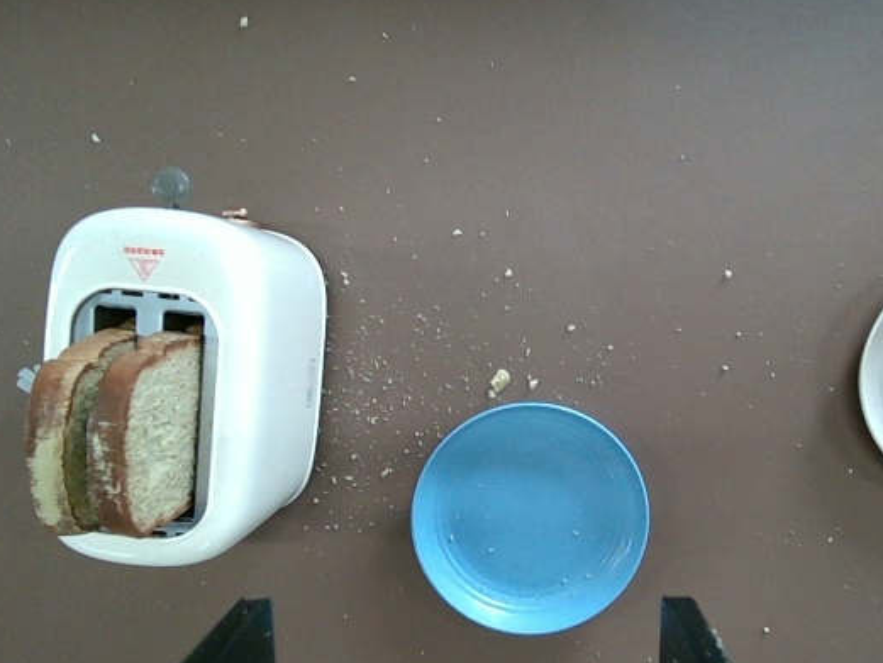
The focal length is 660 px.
**Question:** Tell me the width of the blue plate in the real world.
**Answer:** 7.7 inches

**Question:** Depth reading at the blue plate?
**Answer:** 22.2 inches

**Question:** the depth at the bread seen at <141, 431>?
**Answer:** 13.5 inches

**Question:** What distance separates the toaster from the camera?
**Answer:** 15.3 inches

